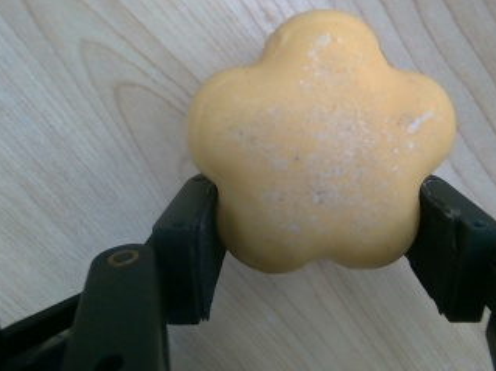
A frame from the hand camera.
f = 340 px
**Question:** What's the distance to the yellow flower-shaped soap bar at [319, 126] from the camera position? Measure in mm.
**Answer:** 71mm

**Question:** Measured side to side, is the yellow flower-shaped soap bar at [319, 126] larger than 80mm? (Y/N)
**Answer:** N

